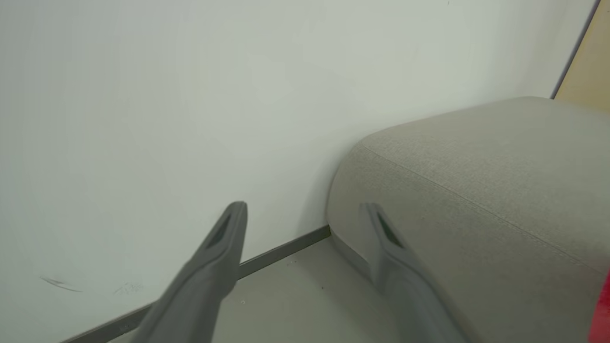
the depth at point (68, 127)? (in centimetres) Round it. Answer: 35 centimeters
Would point (401, 289) be farther from the viewpoint than point (190, 215)? Return a boolean. Answer: false
Please tell me whether point (310, 103) or point (387, 102) is farther from the camera. Answer: point (387, 102)
Which one is closer to the lens, point (392, 77) or point (97, 209), in this image? Answer: point (97, 209)
Any idea how far point (401, 289) is from point (190, 215)? (in centimetres) Round it. Answer: 50 centimeters
